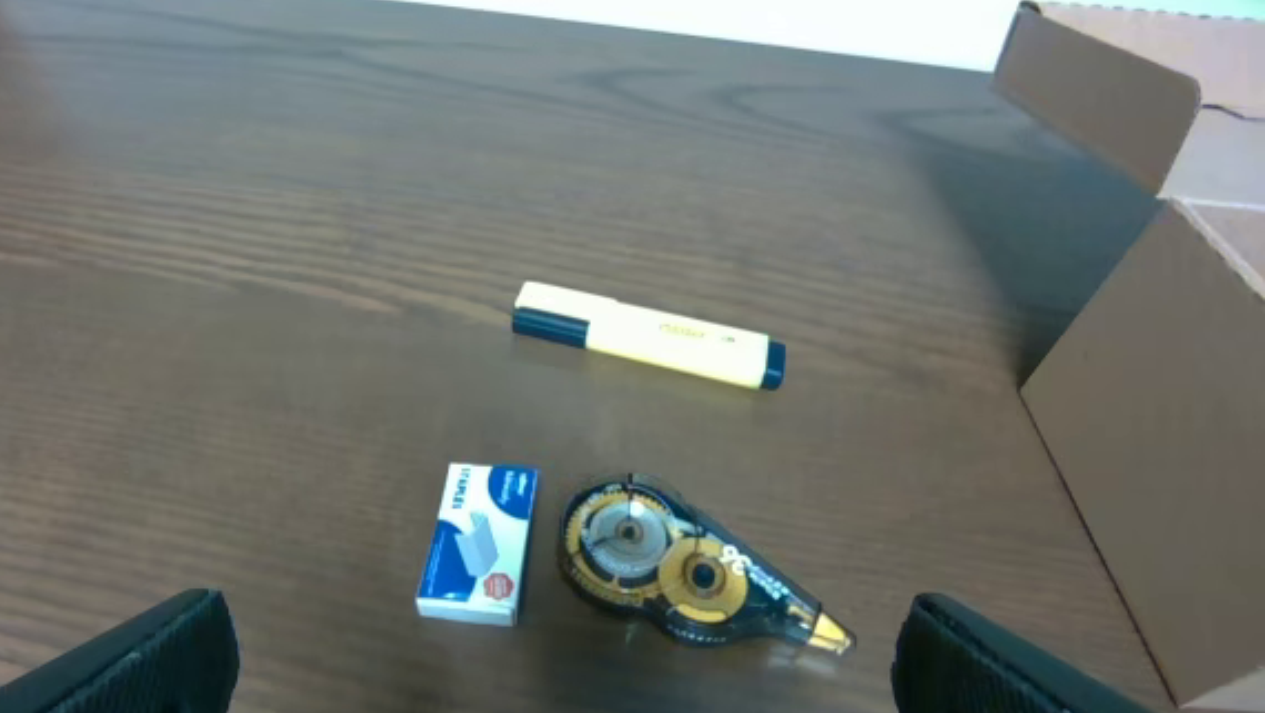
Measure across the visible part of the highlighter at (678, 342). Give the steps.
True size: about 11.7 cm
Opposite edges: (514, 304), (785, 367)
Apparent size = sqrt((785 - 514)^2 + (367 - 304)^2) = 278 px
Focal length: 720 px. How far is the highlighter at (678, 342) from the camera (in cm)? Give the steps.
Depth = focal length * true size / apparent size = 720 * 11.7 / 278 = 30.3 cm
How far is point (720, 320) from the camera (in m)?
0.33
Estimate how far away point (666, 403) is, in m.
0.29
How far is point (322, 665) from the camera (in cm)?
21.6
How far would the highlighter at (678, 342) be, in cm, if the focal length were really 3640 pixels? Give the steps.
Depth = focal length * true size / apparent size = 3640 * 11.7 / 278 = 153.2 cm
